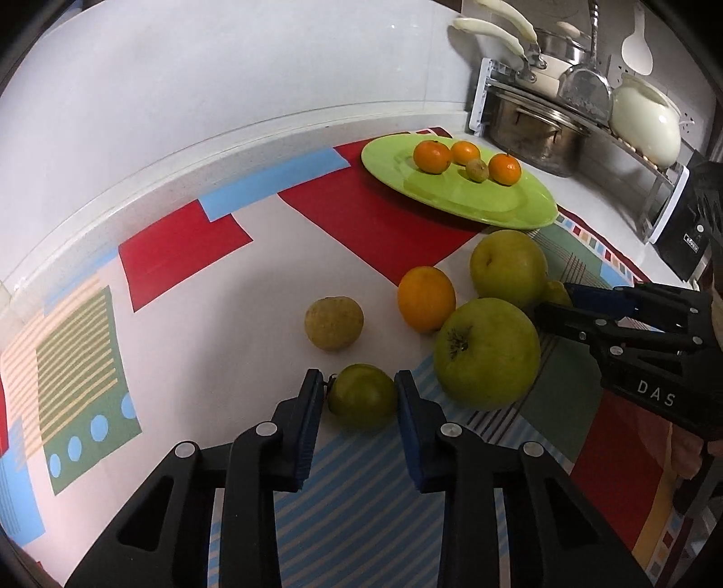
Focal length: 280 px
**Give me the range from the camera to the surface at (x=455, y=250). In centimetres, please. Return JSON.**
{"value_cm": 19.5}

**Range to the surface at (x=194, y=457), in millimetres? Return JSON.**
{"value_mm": 59}

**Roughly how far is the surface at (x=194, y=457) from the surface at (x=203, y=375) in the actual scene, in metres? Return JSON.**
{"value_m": 0.076}

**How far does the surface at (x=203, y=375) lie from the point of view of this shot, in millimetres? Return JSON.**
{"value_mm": 126}

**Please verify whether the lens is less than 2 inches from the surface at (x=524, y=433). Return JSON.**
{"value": false}

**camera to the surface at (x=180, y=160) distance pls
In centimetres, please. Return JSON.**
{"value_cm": 18.8}

